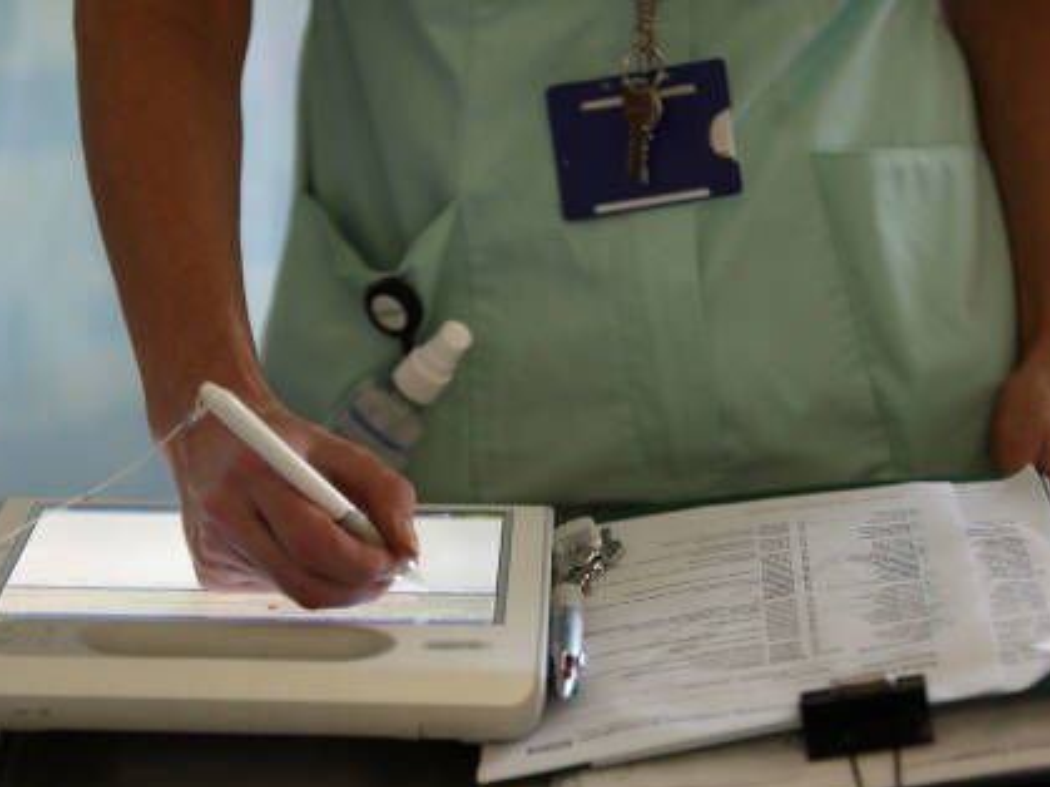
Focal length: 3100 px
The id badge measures 0.3 ft across.
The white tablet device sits 4.4 ft from the camera.
